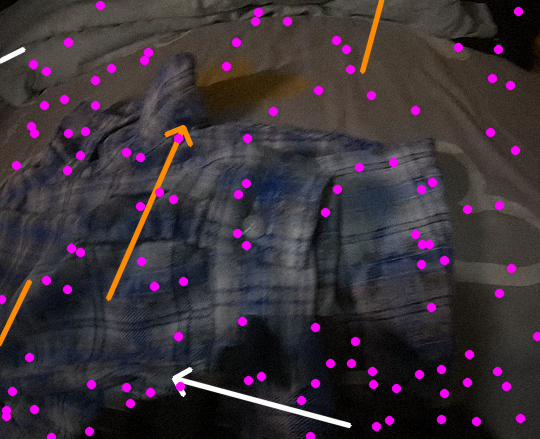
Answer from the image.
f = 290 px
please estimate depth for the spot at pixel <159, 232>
139 millimeters

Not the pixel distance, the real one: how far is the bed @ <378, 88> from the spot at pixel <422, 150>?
118 millimeters

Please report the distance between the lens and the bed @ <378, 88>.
236 millimeters

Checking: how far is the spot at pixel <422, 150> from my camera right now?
151 millimeters

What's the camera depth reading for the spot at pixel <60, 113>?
359 millimeters

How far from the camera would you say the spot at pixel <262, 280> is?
126 millimeters

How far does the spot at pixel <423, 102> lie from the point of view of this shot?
218 millimeters

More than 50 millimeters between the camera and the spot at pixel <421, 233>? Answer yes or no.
yes

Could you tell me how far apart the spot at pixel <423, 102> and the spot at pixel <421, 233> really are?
162 millimeters

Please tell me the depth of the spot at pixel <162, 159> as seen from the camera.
203 millimeters

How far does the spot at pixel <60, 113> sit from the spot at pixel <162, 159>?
339 millimeters

